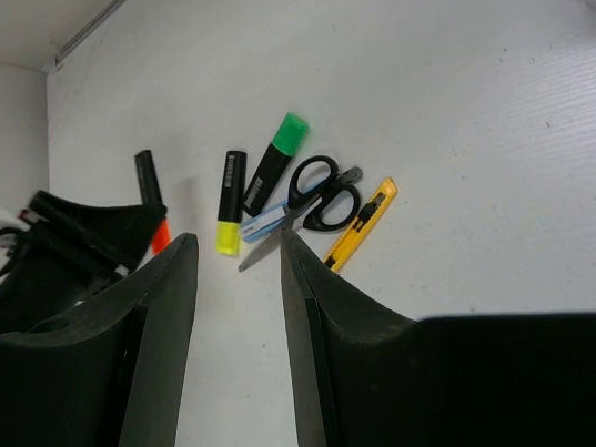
**Pretend the robot grabs the yellow-black cutter and brings it to the yellow highlighter at (228, 203). Does the gripper carry it left or right in the frame?**
left

**Which way — right or left — should the gripper move to line up with the black-handled scissors?**
right

**Is the gripper to the left or right of the green highlighter at (274, 162) in the image?**
left

